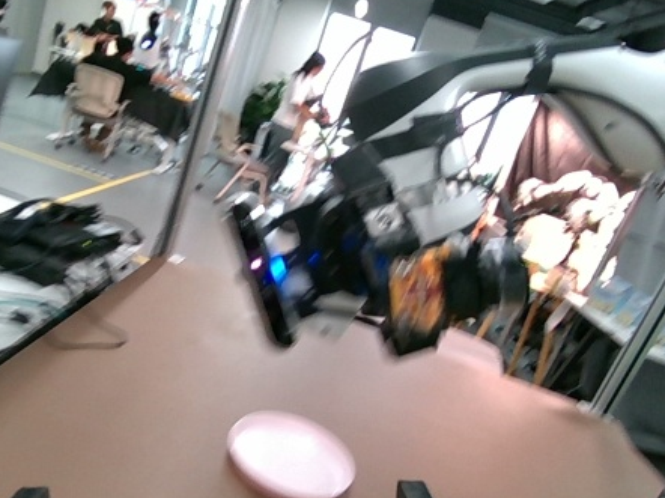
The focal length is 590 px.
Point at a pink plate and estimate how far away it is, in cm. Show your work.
Location: (292, 458)
Edges: (230, 429), (348, 488)
Size in the image = sqrt((348 - 230)^2 + (488 - 429)^2) = 132 px
True size: about 18.7 cm
Distance = focal length * true size / size in the image = 590 * 18.7 / 132 = 83.6 cm
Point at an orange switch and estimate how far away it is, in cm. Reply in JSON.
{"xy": [423, 297], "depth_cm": 48.1}
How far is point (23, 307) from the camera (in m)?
1.012
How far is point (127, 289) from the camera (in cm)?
126.7
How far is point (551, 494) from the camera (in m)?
1.014
